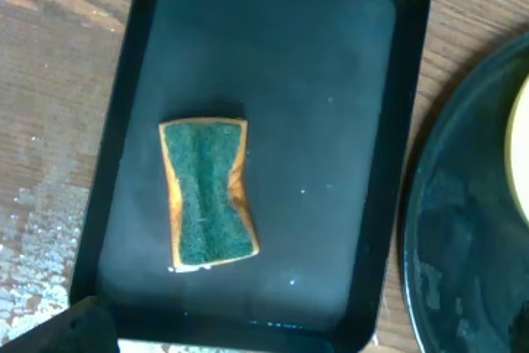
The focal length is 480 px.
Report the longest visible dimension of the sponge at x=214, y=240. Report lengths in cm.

That's around 9.0 centimetres.

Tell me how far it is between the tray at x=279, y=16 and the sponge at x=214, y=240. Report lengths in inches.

approx 6.4 inches

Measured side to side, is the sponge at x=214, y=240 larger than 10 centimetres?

No.

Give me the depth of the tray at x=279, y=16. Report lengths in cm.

The depth is 33.7 centimetres.

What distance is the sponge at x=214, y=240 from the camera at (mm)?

The depth is 293 millimetres.

